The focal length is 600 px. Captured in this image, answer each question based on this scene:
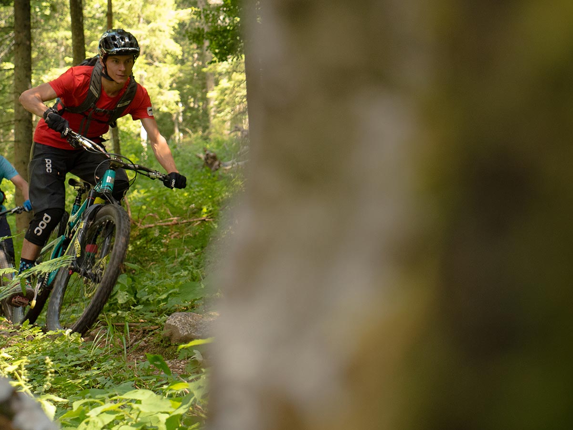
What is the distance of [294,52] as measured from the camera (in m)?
0.75

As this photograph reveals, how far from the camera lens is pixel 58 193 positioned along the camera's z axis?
589 cm

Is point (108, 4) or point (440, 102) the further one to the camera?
point (108, 4)

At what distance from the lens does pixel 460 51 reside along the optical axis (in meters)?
0.67

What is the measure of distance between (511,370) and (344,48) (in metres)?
0.42

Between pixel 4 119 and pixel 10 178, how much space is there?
65.0ft

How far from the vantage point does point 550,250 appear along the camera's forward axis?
66 centimetres

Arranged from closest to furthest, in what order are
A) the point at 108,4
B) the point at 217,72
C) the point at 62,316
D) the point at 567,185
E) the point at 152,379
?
1. the point at 567,185
2. the point at 152,379
3. the point at 62,316
4. the point at 108,4
5. the point at 217,72

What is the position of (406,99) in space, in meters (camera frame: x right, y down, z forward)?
(0.14, -0.13, 0.70)

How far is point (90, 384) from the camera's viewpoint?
3.28 meters

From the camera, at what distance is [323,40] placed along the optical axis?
73 centimetres

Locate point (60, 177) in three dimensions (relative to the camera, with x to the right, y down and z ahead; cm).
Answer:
(-229, -37, 594)

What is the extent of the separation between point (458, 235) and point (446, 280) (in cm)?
5

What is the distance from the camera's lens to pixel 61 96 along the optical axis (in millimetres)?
5592

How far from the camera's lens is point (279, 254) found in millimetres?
743

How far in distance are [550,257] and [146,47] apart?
37151mm

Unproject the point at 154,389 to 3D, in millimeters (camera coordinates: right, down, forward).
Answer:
(-662, 876, 2974)

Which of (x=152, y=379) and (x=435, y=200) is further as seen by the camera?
(x=152, y=379)

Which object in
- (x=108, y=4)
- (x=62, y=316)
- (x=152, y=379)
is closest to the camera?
(x=152, y=379)

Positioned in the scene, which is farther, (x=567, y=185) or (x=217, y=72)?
(x=217, y=72)

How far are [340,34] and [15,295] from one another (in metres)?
5.57

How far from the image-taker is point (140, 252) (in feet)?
26.6

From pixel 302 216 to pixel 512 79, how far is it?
0.28m
